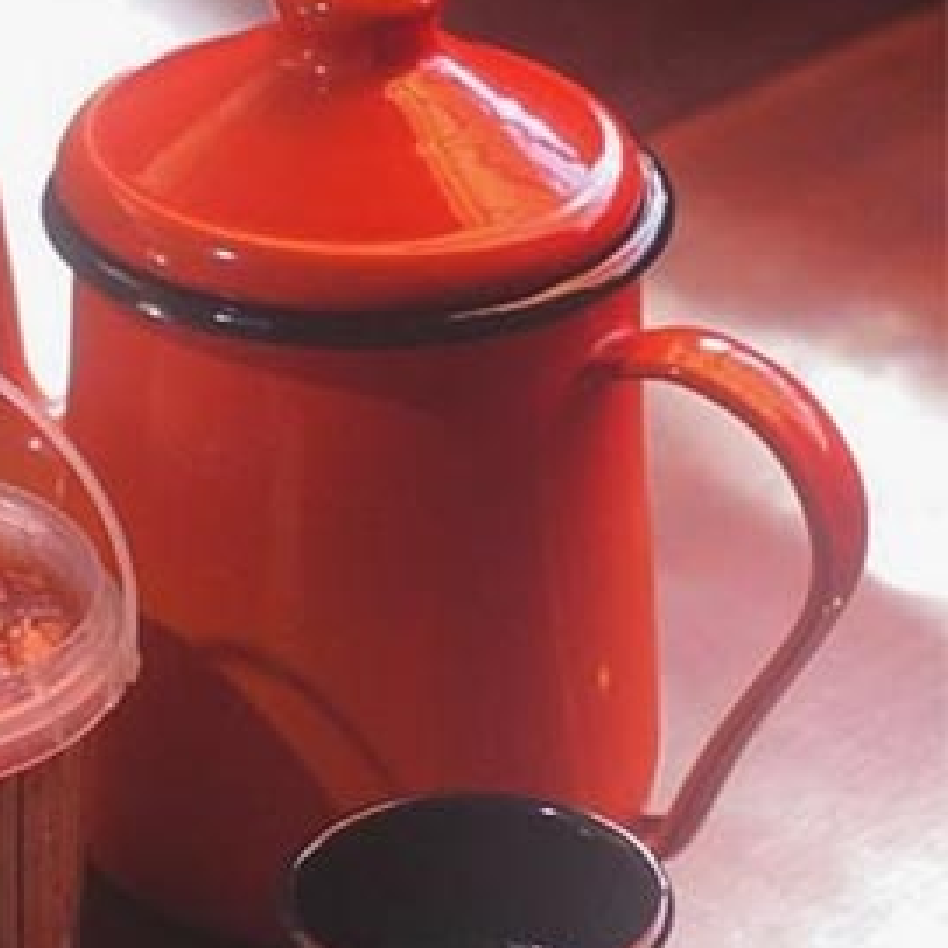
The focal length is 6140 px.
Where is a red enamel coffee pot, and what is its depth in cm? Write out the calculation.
Position in the image: (355, 425)
Endpoints: (194, 47), (669, 851)
Apparent size = √((669 - 194)² + (851 - 47)²) = 934 px
True size ≈ 19.8 cm
Depth = focal length × true size / apparent size = 6140 × 19.8 / 934 = 130.2 cm
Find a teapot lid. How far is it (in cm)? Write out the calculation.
Position in the image: (348, 155)
Endpoints: (61, 148), (648, 169)
Apparent size = √((648 - 61)² + (169 - 148)²) = 587 px
True size ≈ 12.3 cm
Depth = focal length × true size / apparent size = 6140 × 12.3 / 587 = 128.7 cm
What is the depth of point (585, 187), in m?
1.286
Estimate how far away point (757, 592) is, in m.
1.494
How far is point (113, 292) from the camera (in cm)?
129.9
